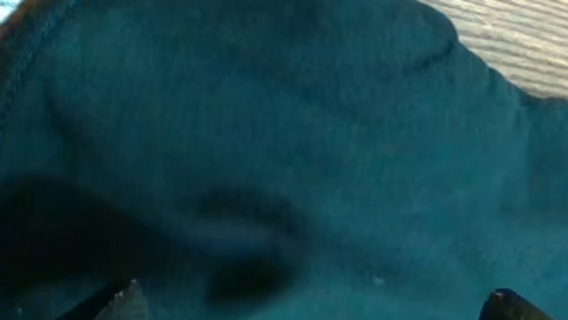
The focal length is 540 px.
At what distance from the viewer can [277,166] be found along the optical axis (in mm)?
147

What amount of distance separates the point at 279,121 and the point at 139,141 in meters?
0.036

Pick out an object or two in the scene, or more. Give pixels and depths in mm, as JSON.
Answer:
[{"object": "dark cloth", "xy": [280, 116], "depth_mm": 143}]

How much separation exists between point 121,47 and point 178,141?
0.087ft

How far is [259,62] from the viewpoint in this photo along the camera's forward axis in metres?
0.138

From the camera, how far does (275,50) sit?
0.451 ft

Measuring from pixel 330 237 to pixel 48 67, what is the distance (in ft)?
0.283

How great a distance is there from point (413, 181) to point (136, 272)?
0.270 feet

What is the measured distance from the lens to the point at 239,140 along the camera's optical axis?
0.142 metres

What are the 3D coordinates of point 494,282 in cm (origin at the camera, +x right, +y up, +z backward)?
(7.6, -4.4, -19.4)

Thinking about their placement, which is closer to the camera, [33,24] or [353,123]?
[33,24]

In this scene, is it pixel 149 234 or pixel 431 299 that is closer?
pixel 149 234

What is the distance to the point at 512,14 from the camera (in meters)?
0.200

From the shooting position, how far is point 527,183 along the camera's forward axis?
19.1cm

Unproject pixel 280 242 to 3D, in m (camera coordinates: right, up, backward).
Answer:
(-0.001, -0.023, -0.152)

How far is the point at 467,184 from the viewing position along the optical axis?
173 millimetres

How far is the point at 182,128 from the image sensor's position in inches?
5.37

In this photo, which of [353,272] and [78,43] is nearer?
[78,43]
